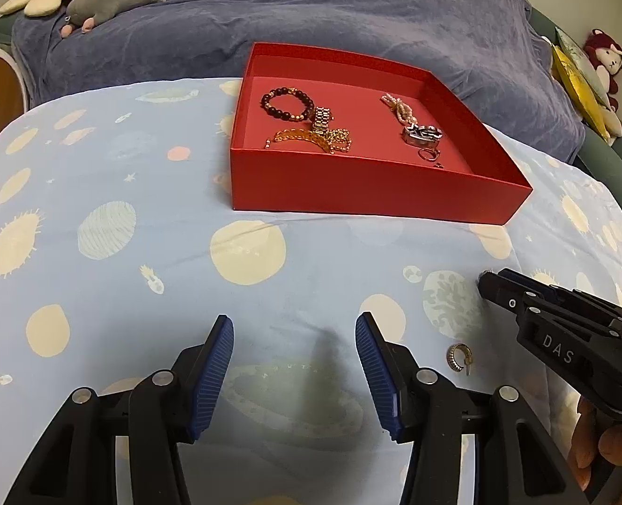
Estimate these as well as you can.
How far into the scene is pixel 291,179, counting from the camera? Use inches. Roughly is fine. Approximately 7 in.
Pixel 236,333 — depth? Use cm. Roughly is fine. Approximately 14 cm.
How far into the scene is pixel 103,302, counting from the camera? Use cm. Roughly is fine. Approximately 13 cm.
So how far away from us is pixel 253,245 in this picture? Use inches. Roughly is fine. Approximately 7 in.
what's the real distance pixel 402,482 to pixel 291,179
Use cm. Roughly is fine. Approximately 18 cm.
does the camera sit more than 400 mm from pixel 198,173 Nope.
